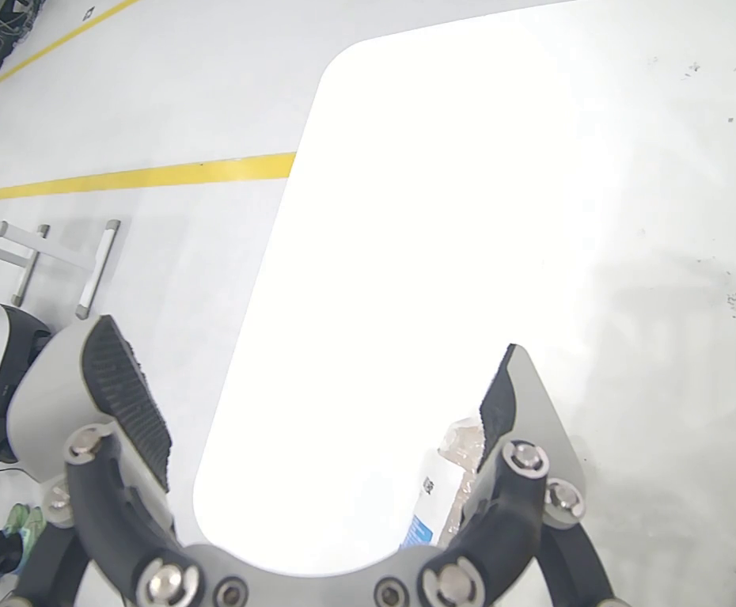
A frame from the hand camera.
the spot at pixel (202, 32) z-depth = 6.0 ft
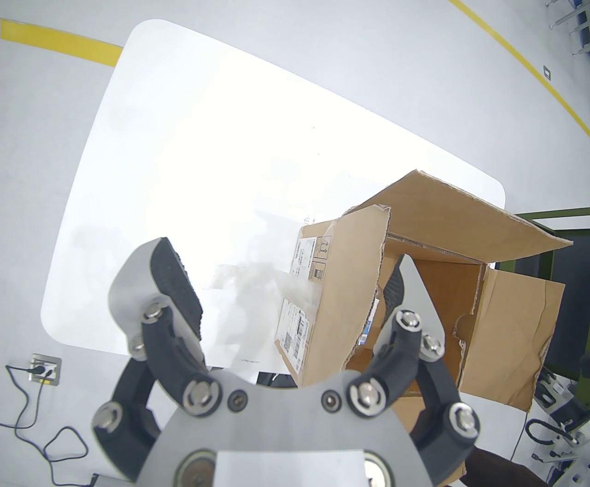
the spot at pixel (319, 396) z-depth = 0.2 ft
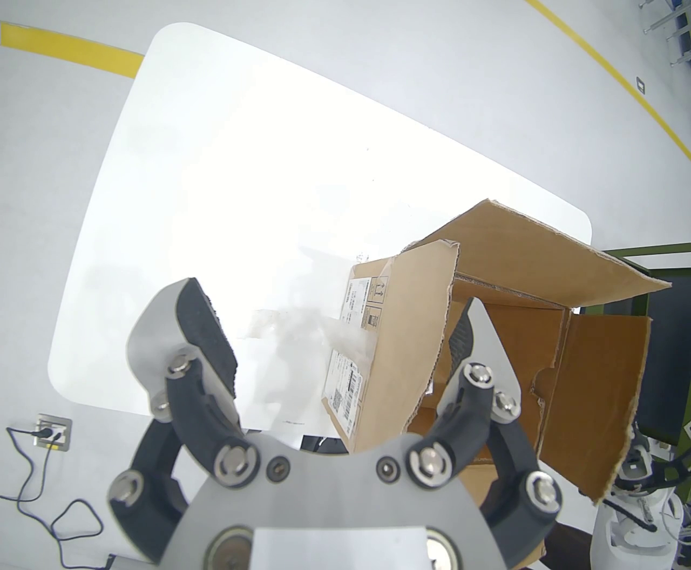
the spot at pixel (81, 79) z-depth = 2.6 ft
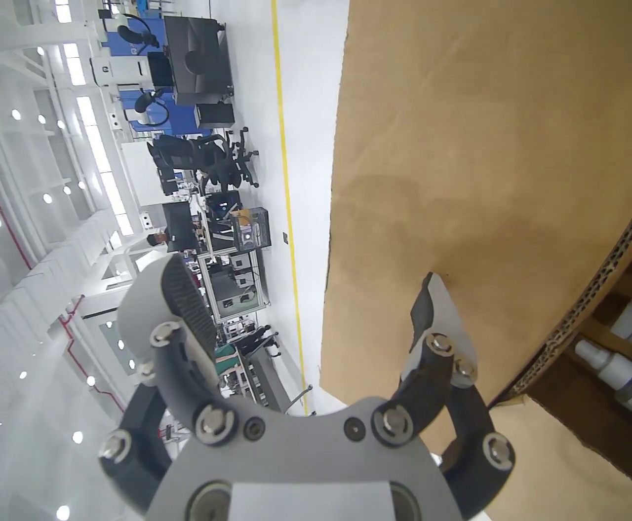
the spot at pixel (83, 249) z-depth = 17.0 ft
